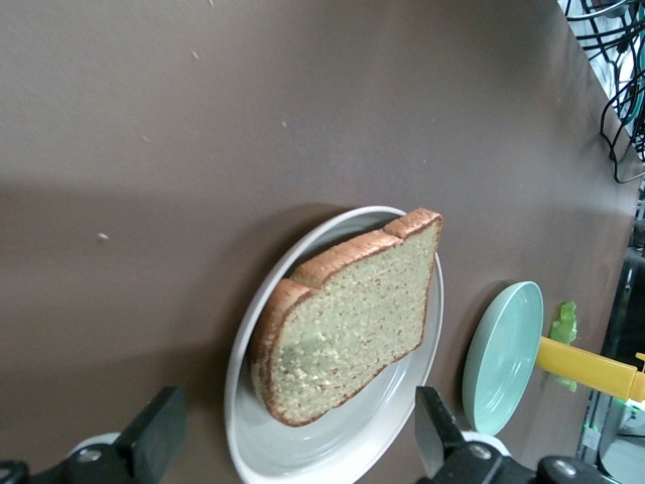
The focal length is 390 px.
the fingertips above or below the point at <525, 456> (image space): above
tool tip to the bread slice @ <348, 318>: 71 mm
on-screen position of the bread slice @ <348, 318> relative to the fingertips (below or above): above
